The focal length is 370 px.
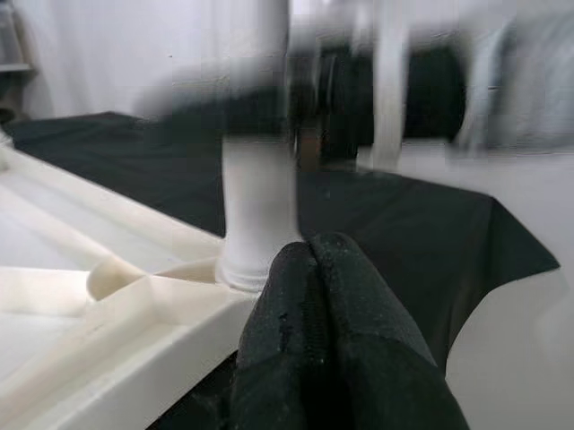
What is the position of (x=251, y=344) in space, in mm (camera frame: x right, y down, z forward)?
(-7, 22, 63)

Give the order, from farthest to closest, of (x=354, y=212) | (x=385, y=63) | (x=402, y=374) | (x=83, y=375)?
(x=354, y=212), (x=83, y=375), (x=385, y=63), (x=402, y=374)

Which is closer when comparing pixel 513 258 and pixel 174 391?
pixel 174 391

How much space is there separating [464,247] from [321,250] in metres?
0.309

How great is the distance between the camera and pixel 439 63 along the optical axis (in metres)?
0.137

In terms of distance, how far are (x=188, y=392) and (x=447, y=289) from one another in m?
0.204

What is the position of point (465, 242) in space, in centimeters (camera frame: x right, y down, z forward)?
(17.2, 2.7, 35.6)

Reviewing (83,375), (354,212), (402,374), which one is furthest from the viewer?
(354,212)

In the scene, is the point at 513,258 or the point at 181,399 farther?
the point at 513,258

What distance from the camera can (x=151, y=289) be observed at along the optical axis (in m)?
0.226

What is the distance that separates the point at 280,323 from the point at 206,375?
0.166m

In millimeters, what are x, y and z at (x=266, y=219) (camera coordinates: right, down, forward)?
(-13, 2, 210)

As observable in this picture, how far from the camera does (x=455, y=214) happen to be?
1.334 ft

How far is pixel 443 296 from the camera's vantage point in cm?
27.8

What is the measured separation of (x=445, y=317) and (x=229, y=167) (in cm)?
19.2

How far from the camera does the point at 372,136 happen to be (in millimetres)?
149

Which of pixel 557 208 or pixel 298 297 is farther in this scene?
pixel 557 208

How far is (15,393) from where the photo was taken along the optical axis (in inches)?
6.60

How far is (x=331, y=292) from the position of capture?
0.225 ft

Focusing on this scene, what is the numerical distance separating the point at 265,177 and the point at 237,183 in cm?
1.7

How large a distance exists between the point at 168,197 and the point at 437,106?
0.348 meters

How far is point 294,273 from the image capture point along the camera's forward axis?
0.075m

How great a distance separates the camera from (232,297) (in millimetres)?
217
